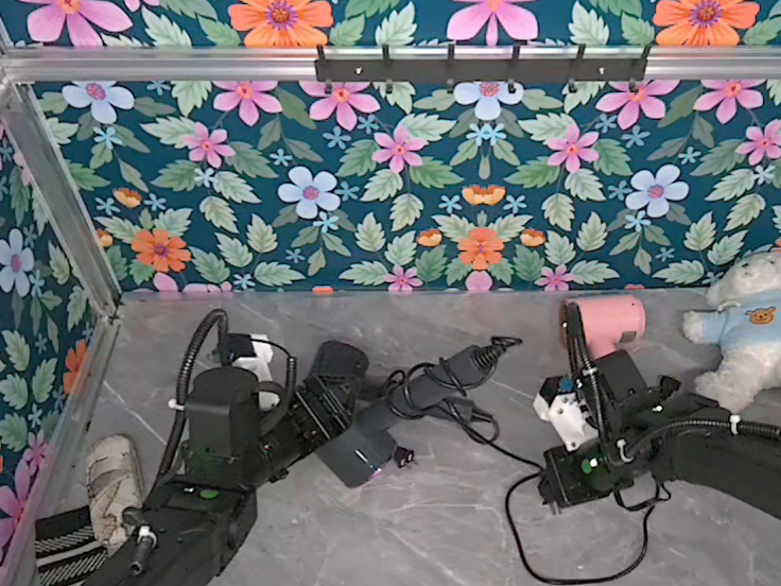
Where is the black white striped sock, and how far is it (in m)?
(56, 534), 0.962 m
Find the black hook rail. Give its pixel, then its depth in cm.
(386, 70), 93.4 cm
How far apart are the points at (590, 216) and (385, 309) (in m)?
0.342
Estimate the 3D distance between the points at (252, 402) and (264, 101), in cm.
49.9
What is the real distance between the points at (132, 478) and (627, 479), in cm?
61.0
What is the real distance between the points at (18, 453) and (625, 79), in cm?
92.1
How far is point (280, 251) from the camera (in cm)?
119.6
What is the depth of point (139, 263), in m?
1.216
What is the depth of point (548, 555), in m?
0.960
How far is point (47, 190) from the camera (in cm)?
107.1
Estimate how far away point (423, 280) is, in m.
1.242
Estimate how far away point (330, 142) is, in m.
1.057
